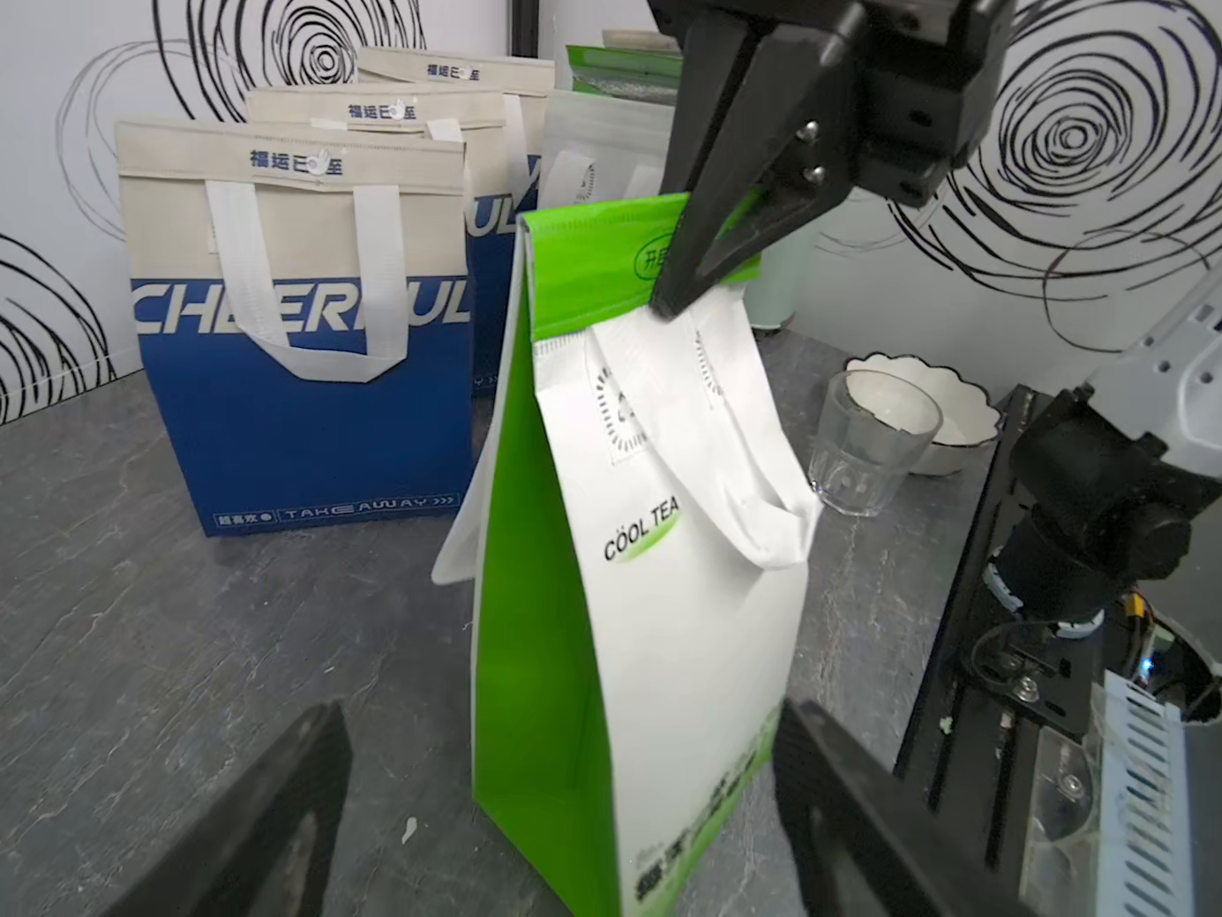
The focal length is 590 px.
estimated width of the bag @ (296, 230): 195 mm.
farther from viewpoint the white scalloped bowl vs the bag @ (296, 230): The white scalloped bowl.
